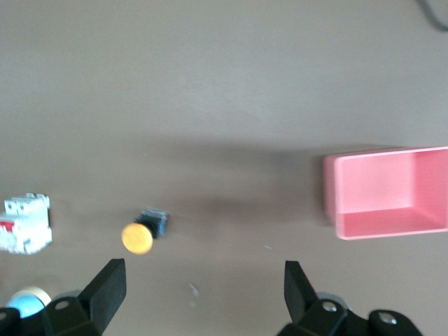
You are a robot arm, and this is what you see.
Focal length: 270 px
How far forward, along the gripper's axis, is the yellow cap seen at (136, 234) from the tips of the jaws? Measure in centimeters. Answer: 17.7 centimeters
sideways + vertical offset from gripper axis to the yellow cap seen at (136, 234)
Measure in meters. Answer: 0.102 meters to the left, 0.045 meters down
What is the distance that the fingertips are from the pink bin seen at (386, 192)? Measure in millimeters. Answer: 352 millimeters
